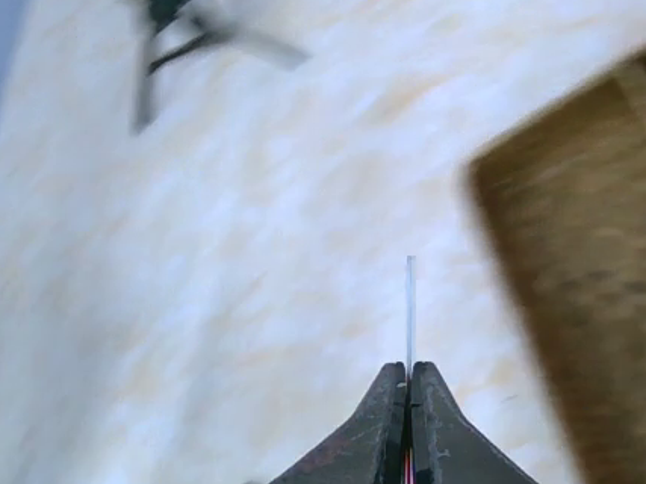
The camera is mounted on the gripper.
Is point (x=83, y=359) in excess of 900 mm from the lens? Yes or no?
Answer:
no
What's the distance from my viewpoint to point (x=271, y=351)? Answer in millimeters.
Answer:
~482 mm
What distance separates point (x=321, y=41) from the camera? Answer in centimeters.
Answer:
~52.9 cm
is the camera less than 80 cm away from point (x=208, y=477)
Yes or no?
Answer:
yes
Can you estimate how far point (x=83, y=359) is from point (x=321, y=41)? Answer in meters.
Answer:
~0.348 m
